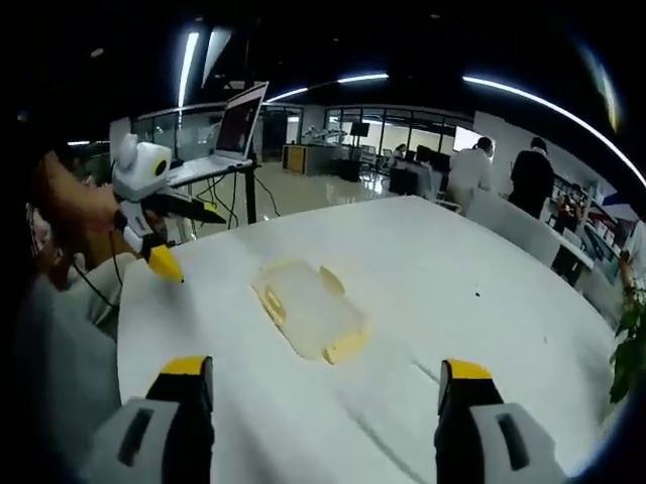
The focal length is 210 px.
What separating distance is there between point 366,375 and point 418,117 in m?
6.060

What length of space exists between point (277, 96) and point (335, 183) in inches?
136.88

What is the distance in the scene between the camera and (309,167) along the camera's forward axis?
15.288 ft

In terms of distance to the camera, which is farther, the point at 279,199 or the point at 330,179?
the point at 330,179

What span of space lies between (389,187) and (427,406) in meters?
4.508

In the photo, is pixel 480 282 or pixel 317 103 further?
pixel 317 103

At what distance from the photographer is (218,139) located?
2.168 ft

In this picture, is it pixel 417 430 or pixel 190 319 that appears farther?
pixel 190 319

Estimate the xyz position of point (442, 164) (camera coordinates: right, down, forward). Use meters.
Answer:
(2.618, -2.078, 3.804)

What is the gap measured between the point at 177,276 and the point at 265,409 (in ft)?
0.546

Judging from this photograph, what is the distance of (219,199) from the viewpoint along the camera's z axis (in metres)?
2.834

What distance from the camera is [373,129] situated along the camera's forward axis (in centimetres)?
504.7

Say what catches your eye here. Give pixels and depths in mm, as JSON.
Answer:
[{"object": "container", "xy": [308, 308], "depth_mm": 301}, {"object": "stand", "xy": [250, 194], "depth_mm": 748}]

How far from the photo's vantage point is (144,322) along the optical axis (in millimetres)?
227

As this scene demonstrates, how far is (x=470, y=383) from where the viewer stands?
6.6 centimetres

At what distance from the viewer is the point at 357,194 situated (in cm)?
376.8

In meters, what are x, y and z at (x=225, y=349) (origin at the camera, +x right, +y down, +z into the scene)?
(-0.120, 0.111, 0.226)

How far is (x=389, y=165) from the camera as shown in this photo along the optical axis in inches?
168.16
